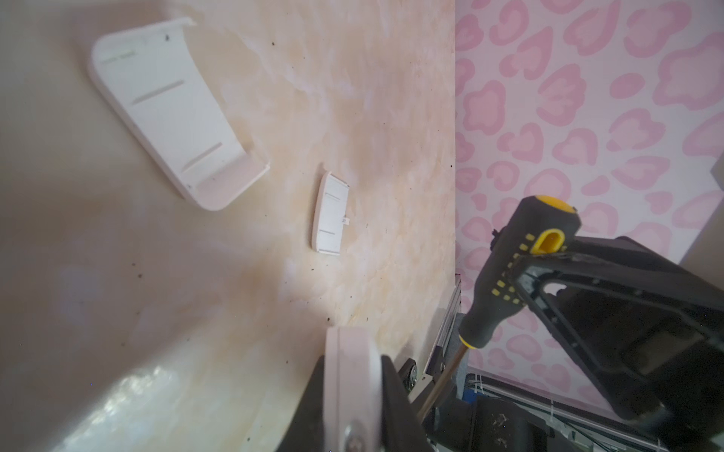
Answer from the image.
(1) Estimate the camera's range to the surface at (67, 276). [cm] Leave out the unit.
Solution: 7.4
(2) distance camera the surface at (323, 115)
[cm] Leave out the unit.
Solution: 16.3
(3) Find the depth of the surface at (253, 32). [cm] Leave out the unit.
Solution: 11.8
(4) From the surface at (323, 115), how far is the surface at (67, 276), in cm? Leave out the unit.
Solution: 13.7
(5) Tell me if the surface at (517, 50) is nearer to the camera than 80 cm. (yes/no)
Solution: yes
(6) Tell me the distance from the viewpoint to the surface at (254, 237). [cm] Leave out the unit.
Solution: 12.6
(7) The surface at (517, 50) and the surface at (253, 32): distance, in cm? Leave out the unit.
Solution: 51.0
